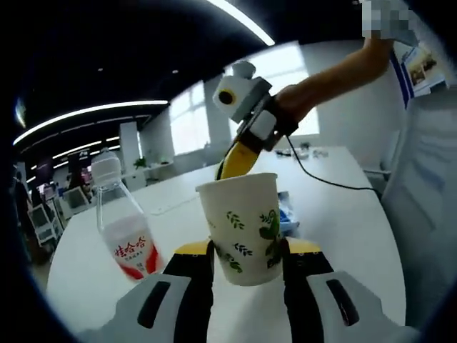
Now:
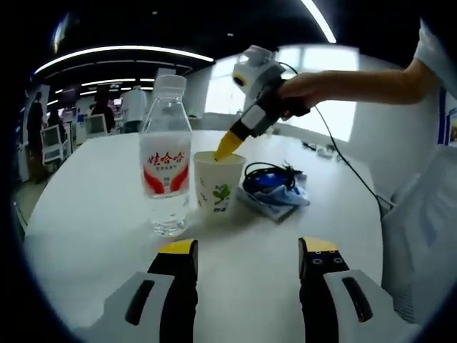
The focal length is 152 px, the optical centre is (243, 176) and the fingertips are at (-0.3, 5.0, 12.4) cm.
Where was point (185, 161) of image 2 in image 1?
[149, 242]
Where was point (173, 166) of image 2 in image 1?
[140, 252]
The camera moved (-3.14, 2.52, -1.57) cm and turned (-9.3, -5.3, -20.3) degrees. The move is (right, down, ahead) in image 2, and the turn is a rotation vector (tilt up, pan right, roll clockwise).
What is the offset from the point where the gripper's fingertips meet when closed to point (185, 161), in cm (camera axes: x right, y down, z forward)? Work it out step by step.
Same point in image 1: (149, 242)
Lens distortion: too large to triangulate
Depth ≈ 13.9 cm
Right of the camera ≈ -5.6 cm
Down from the camera ≈ -1.5 cm
From the fingertips = (right, down, depth) − fingertips = (-5.6, -1.5, 13.9) − (-0.3, 5.0, 12.4) = (-5.3, -6.5, 1.5) cm
Would the fingertips close on that exact spot? no
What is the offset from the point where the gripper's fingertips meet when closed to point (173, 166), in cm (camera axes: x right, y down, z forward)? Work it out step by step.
Same point in image 1: (140, 252)
Lens distortion: too large to triangulate
Depth ≈ 13.0 cm
Right of the camera ≈ -6.5 cm
Down from the camera ≈ -0.9 cm
From the fingertips = (right, down, depth) − fingertips = (-6.5, -0.9, 13.0) − (-0.3, 5.0, 12.4) = (-6.2, -5.9, 0.6) cm
Would the fingertips close on that exact spot? no
